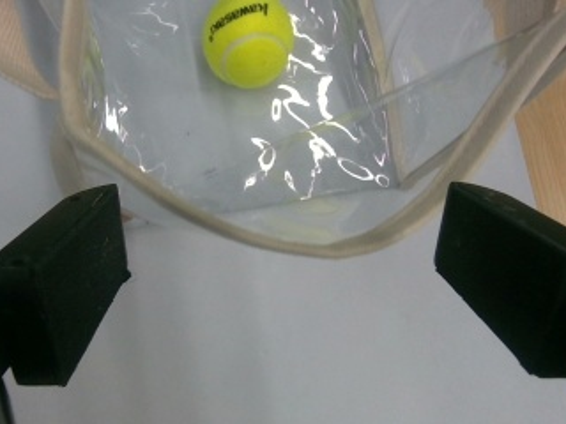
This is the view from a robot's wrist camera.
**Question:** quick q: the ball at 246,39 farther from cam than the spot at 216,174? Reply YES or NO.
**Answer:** NO

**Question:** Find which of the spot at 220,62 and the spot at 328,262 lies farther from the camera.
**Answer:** The spot at 328,262

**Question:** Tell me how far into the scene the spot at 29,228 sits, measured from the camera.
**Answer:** 72 mm

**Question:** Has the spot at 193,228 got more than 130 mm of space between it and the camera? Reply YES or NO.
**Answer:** YES

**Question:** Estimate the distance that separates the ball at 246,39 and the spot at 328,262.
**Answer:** 179 mm

